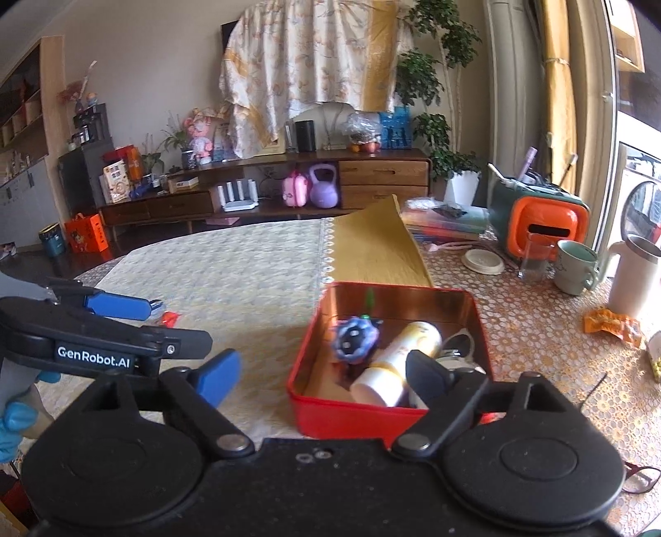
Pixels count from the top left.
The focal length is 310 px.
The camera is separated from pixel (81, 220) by 1.915 m.
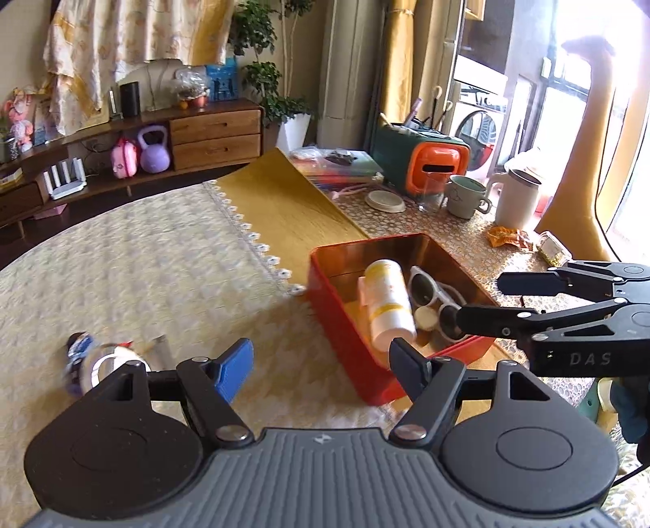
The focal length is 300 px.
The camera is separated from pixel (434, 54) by 1.277 m.
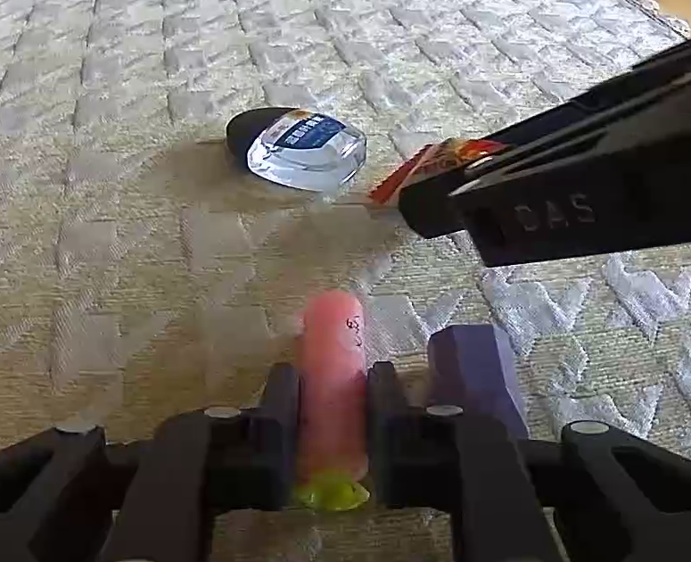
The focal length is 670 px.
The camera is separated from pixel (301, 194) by 0.235 m.
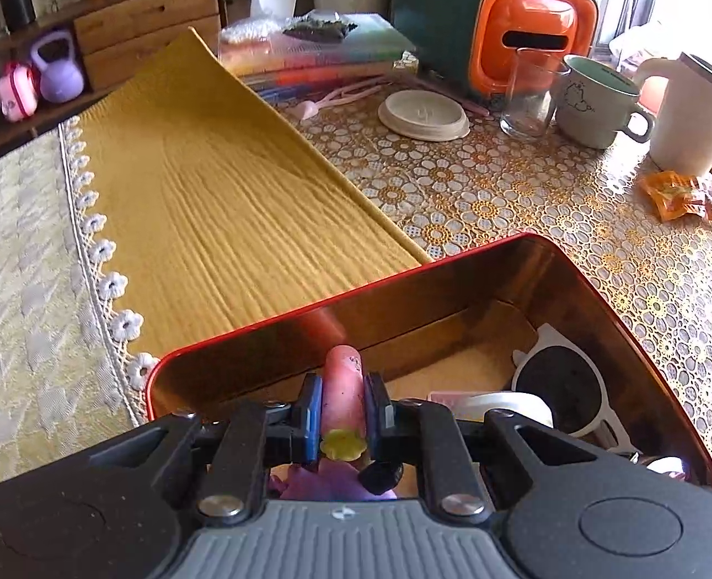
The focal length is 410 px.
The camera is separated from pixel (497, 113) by 0.361 m.
